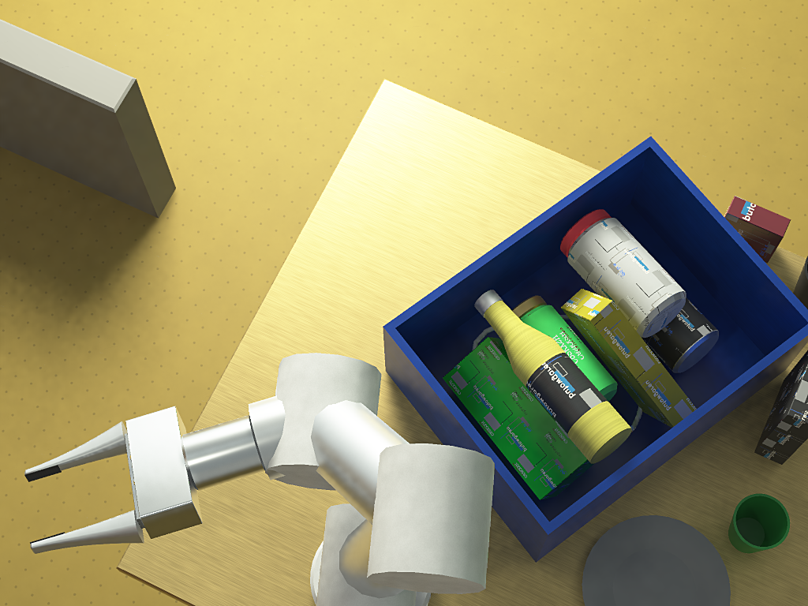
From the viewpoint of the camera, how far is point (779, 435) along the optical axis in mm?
1704

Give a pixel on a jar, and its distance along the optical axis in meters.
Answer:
(622, 272), 1.720 meters

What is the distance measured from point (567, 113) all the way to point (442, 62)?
25.1 centimetres

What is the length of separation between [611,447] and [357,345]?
1.213 feet

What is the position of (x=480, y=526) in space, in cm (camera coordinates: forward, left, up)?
(134.2, -7.0, -20.5)

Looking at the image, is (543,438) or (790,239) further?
(790,239)

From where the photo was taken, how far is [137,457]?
1.53 meters

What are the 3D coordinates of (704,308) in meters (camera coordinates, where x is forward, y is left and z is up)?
(1.857, -0.380, -0.007)

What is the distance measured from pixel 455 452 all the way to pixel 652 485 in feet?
1.69

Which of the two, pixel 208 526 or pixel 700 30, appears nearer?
pixel 208 526

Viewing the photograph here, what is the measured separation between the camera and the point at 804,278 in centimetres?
177.3

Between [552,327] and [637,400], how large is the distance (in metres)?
0.15

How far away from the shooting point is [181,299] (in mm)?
2553

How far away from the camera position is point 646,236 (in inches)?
74.49

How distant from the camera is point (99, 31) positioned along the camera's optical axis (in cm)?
273.8

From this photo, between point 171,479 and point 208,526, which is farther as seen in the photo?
point 208,526

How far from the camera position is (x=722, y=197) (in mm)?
2613

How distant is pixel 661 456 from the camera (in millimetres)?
1702
